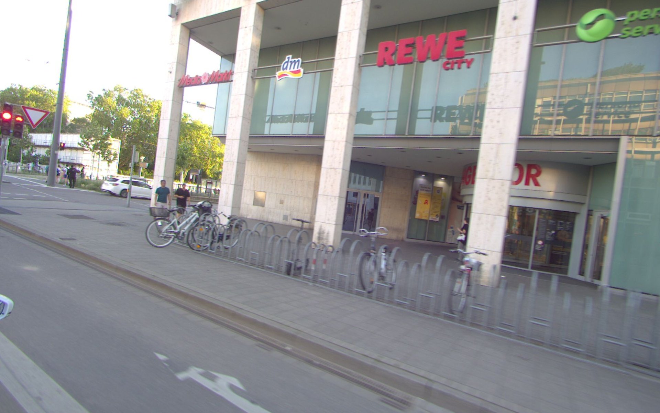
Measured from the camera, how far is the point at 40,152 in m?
73.8

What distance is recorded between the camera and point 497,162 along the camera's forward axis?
8.96 metres

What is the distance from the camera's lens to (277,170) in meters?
20.9

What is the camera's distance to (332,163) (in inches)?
458

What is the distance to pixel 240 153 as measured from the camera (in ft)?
46.6

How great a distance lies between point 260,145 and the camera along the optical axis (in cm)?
1878

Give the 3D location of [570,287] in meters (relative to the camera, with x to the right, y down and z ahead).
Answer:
(7.32, 2.10, 10.40)

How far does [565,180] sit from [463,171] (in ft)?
18.7

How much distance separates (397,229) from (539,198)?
27.9ft

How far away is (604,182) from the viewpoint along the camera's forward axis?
476 inches

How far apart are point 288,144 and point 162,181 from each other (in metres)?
6.47

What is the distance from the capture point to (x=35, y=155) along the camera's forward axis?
220ft

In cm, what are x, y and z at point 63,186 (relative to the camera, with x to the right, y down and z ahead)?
(-2220, -231, 2808)

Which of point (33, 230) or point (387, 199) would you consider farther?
point (387, 199)

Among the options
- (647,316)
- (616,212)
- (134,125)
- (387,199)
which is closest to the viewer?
(647,316)

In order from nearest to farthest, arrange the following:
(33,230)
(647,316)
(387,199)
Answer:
1. (647,316)
2. (33,230)
3. (387,199)

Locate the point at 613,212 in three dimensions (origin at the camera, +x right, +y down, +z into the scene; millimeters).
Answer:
(8513, -95, 10244)

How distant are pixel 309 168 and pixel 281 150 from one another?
1855 millimetres

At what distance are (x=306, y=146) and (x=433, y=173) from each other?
8252mm

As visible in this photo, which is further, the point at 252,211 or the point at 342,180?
the point at 252,211

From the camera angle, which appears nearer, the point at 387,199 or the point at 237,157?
the point at 237,157

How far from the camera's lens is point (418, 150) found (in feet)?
46.3

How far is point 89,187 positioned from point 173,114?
59.3ft
